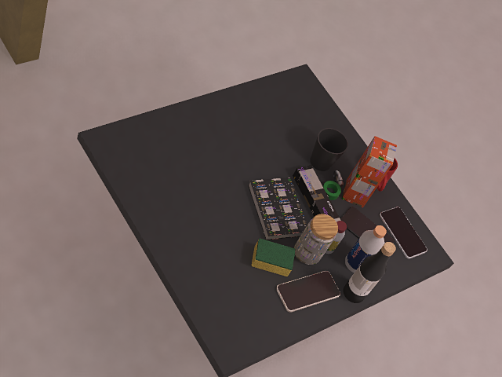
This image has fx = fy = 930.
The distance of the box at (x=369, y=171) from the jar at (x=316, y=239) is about 0.26m.
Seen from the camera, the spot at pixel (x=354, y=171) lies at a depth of 2.54m.
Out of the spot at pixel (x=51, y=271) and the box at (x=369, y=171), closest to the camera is the box at (x=369, y=171).
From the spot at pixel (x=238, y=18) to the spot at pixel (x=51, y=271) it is 1.42m.
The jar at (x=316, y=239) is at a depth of 2.31m.
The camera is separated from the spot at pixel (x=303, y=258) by 2.39m.
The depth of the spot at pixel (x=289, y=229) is 2.43m.
